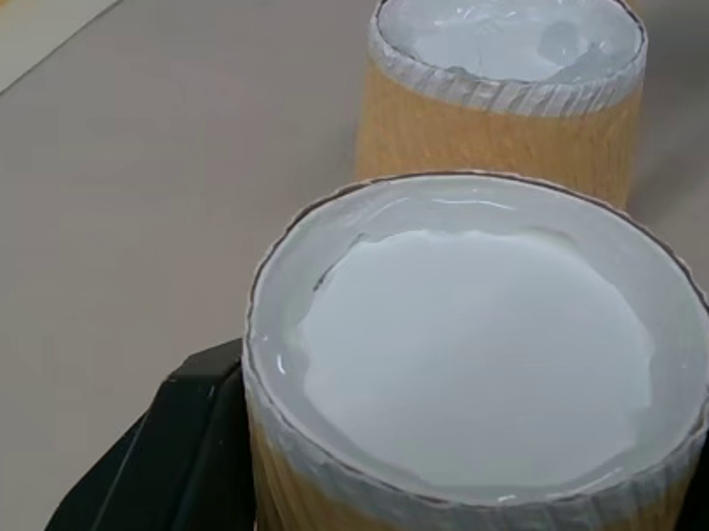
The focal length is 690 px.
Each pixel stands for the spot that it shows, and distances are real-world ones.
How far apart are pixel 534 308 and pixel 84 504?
0.05 meters

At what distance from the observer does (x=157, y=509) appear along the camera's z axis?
2.45 inches

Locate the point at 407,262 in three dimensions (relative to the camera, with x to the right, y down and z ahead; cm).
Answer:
(0.7, 0.0, 8.6)

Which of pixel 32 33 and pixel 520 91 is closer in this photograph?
pixel 520 91

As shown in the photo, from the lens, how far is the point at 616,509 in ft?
0.20

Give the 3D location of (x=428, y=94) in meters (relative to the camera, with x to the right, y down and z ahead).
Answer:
(0.013, -0.030, 0.122)

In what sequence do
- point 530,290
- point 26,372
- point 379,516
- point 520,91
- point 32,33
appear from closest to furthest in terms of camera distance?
point 379,516, point 530,290, point 520,91, point 26,372, point 32,33

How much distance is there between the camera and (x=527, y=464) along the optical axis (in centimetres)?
6.4

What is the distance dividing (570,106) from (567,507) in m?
0.08

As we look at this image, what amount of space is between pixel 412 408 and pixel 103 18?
342 mm

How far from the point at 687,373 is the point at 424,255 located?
0.03 m

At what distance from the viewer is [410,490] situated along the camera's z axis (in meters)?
0.06

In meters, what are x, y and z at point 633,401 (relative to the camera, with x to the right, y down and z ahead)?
(0.029, 0.014, 0.070)

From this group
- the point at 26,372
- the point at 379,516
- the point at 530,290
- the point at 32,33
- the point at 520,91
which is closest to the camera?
the point at 379,516

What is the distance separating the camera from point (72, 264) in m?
0.21

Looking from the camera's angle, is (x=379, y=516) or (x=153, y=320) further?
(x=153, y=320)

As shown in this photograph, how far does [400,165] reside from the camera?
0.13 meters

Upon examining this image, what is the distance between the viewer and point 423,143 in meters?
0.13

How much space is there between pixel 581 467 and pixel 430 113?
7.6cm

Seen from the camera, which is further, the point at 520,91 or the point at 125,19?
the point at 125,19

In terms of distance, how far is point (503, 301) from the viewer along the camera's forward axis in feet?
0.27

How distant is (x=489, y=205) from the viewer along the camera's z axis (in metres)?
0.09
